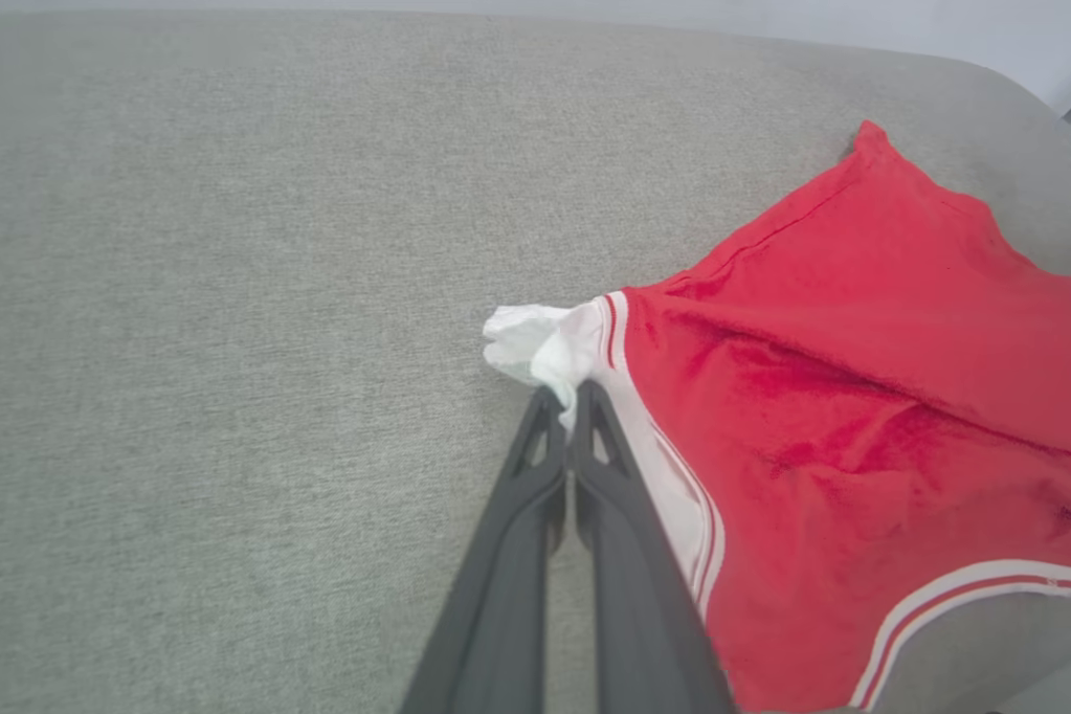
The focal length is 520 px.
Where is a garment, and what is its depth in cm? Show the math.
Location: (908, 417)
Edge pixels: (748, 223), (1009, 591)
Span in pixels = sqrt((1009 - 748)**2 + (591 - 223)**2) = 451 px
Real span ~ 22.3 cm
Distance = focal length * real span / span in pixels = 520 * 22.3 / 451 = 25.7 cm
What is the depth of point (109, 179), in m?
0.237
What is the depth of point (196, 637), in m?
0.163
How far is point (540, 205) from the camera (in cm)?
27.6
